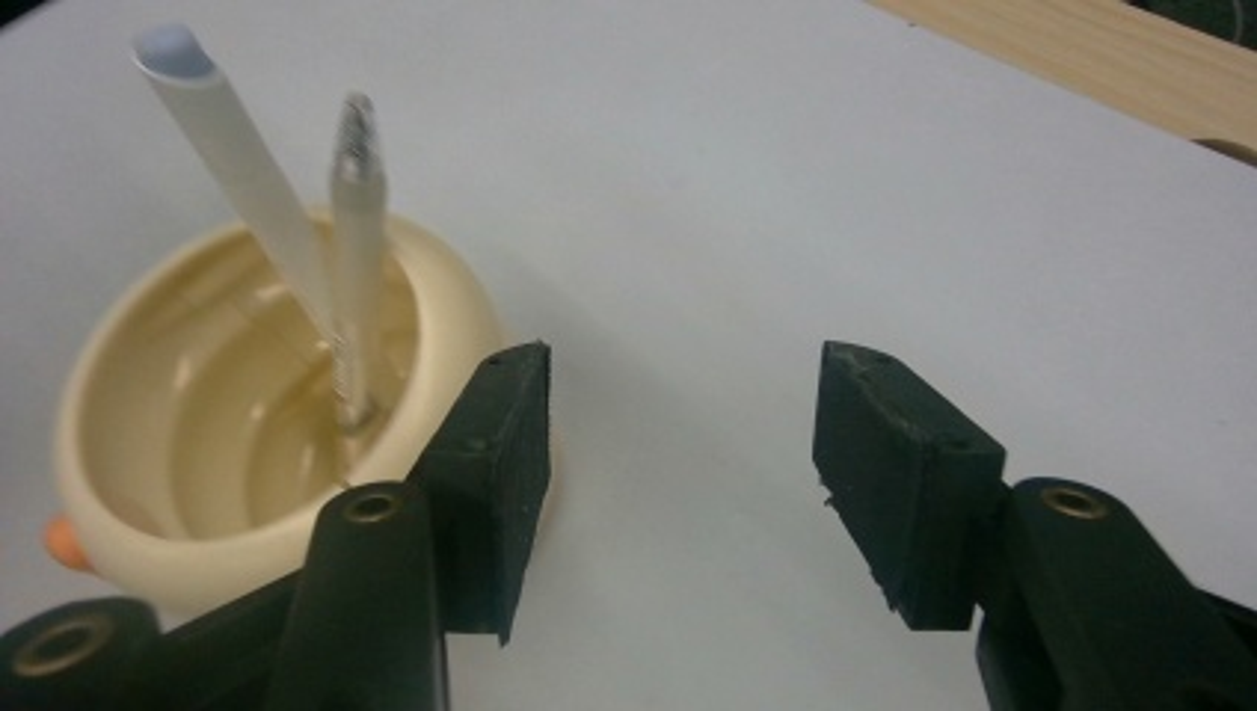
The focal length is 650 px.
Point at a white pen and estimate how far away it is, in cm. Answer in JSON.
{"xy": [360, 191], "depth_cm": 13.7}
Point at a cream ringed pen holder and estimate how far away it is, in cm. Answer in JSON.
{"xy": [203, 469], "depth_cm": 16.5}
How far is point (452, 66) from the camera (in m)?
0.32
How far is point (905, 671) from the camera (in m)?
0.18
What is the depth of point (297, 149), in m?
0.31
